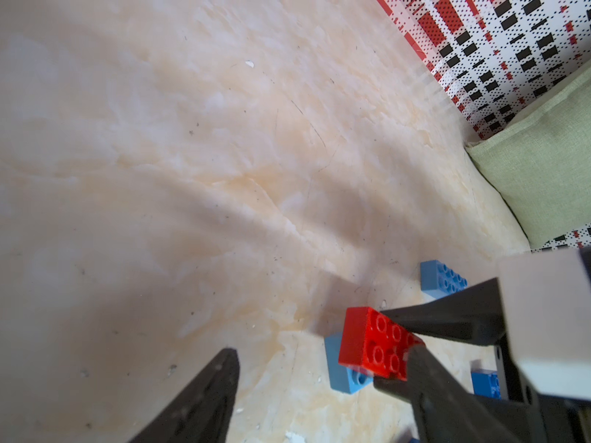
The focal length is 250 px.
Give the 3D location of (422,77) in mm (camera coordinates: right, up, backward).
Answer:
(237, 251, -437)

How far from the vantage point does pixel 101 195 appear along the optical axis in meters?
0.128

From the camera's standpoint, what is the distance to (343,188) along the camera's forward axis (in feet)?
0.754

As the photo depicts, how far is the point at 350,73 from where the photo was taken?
11.41 inches

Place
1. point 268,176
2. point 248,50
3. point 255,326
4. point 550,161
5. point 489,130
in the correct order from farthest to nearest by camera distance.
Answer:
point 489,130 → point 550,161 → point 248,50 → point 268,176 → point 255,326

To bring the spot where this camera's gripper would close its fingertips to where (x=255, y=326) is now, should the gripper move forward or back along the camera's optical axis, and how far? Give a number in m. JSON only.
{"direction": "forward", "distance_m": 0.056}

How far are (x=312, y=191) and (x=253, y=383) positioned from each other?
0.131m

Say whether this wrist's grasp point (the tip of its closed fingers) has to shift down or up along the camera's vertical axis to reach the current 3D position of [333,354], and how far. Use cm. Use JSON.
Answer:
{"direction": "down", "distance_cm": 3.5}

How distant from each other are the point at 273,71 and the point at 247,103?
0.159 feet

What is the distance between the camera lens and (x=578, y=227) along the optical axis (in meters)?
0.575

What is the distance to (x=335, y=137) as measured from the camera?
242 millimetres

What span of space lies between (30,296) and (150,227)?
0.047 m

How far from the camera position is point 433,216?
31.9 cm

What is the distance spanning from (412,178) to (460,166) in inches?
8.00

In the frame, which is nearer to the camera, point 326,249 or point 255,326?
point 255,326

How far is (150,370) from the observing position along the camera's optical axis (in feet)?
0.396

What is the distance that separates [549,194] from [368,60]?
47.9 centimetres

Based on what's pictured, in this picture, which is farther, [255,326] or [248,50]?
[248,50]

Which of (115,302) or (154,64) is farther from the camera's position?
(154,64)

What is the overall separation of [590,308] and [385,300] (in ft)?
0.579

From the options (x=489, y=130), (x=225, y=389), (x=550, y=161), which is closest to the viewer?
(x=225, y=389)

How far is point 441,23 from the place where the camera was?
43.7 cm

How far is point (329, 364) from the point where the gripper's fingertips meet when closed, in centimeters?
8.8

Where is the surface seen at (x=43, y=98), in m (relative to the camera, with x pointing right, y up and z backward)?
(-0.113, 0.053, -0.126)

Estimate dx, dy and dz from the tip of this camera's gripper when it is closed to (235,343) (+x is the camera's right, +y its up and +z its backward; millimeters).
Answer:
(-43, -14, -48)

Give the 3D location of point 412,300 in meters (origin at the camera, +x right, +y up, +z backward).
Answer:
(0.121, -0.076, -0.246)

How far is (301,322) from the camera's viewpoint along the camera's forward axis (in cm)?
16.9
